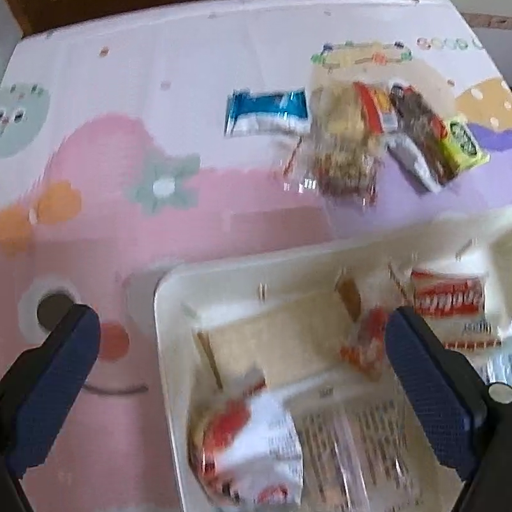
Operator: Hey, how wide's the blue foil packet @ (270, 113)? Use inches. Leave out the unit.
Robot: 1.6
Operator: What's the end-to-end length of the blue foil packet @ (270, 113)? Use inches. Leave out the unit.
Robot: 3.2
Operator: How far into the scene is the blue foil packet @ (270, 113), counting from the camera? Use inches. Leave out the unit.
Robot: 14.3
